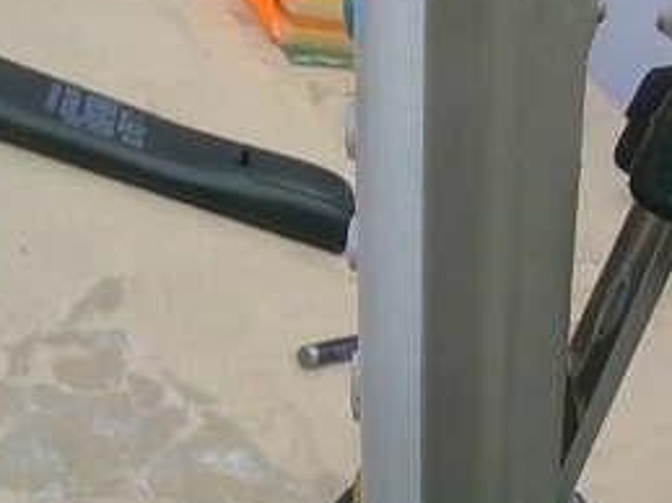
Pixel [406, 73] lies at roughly 8.6 centimetres from the camera.
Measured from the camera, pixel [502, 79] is 8.5 centimetres away.
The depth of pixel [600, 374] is 11.3 centimetres.
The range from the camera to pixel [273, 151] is 53.0 centimetres.
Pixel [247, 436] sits 41.7 centimetres from the camera.
